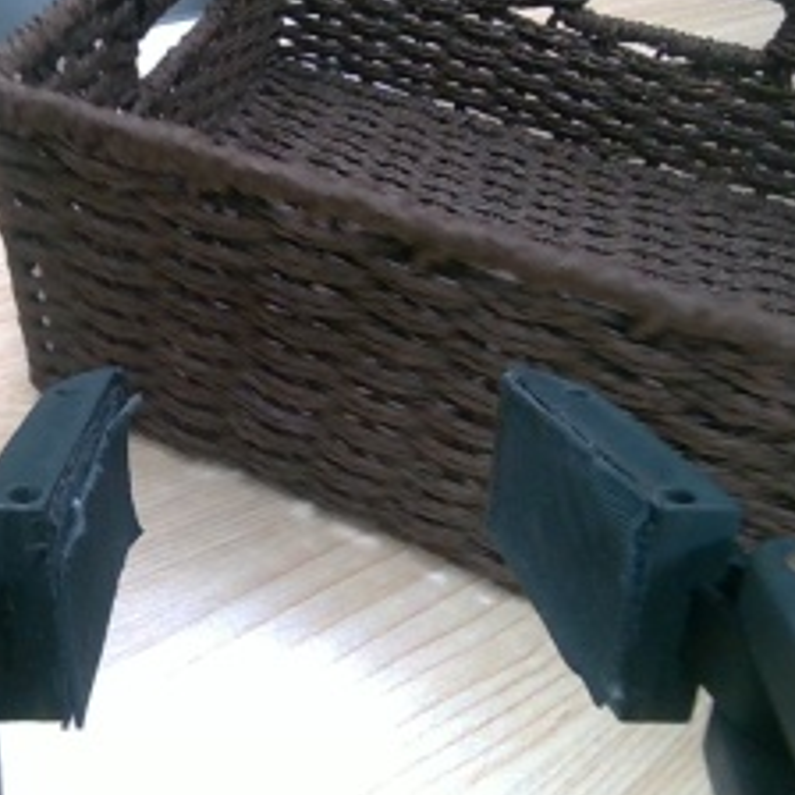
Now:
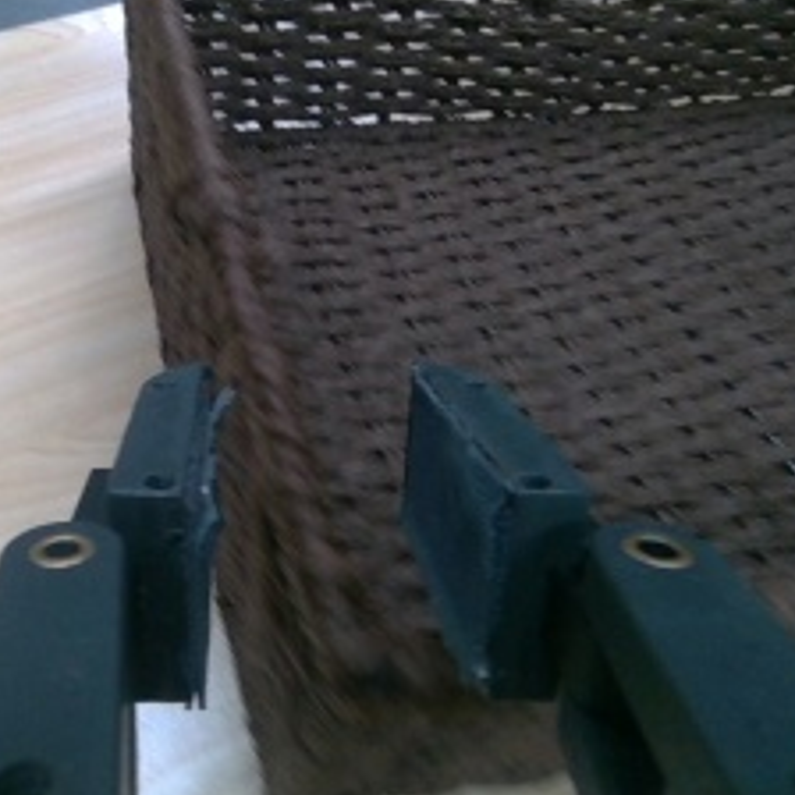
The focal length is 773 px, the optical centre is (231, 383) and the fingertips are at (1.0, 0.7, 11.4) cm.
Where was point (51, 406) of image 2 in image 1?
[0, 376]
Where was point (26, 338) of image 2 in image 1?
out of view
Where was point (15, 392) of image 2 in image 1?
out of view
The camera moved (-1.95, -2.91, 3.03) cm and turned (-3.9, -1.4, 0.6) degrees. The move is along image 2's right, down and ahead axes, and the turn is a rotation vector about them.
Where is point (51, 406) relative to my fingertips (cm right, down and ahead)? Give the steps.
Match in image 1: (0, 376)
Lens distortion: small
Corrected for the turn = (0, 376) rotated by (3.9, 1.4, -0.6) degrees = (19, 326)
Shift in y = 326 - 406 = -80 px
Pixels from centre = 326 - 383 = -57 px
Depth = (focal length × move down - pixels from centre × move ahead) / shift = (773 × (-2.91) - (-57) × 3.03) / (-80) = (-2249.43 - (-172.71)) / (-80) = -2076.72 / (-80) = 26.0 cm
Right of the camera = (x - centre x) × depth / focal length = (51 - 231) × 26.0 / 773 = -6.1 cm
Down from the camera = (y - centre y) × depth / focal length = (406 - 383) × 26.0 / 773 = 0.8 cm
From the fingertips = (right, down, depth) - fingertips = (-6.1, 0.8, 26.0) - (1.0, 0.7, 11.4) = (-7.1, 0.1, 14.6) cm
If I closed now, would that point be between the fingertips? no
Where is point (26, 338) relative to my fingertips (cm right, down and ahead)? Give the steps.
Match in image 1: out of view, so can't triangulate
Depth by eye ≈ 27.0 cm
Right of the camera = (x - centre x) × depth / focal length = (26 - 231) × 27.0 / 773 = -7.2 cm
Down from the camera = (y - centre y) × depth / focal length = (338 - 383) × 27.0 / 773 = -1.6 cm
From the fingertips = (right, down, depth) - fingertips = (-7.2, -1.6, 27.0) - (1.0, 0.7, 11.4) = (-8.2, -2.3, 15.6) cm
If I closed now, would that point be between the fingertips? no
